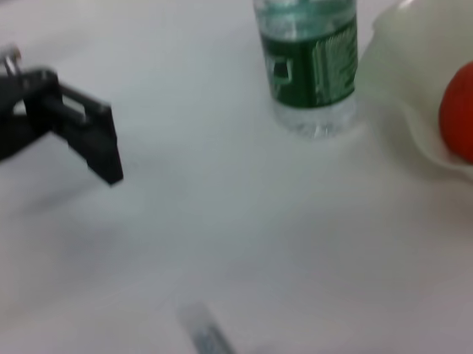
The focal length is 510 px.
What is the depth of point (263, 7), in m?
0.297
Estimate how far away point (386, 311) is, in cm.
24.4
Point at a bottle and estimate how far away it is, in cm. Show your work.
Pixel: (313, 50)
Edges: (262, 44), (357, 42)
Size in the image = √((357 − 262)² + (44 − 42)²) = 95 px
Actual size ≈ 5.6 cm
Depth = focal length × actual size ÷ size in the image = 510 × 5.6 ÷ 95 = 30.1 cm
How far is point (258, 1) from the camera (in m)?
0.300
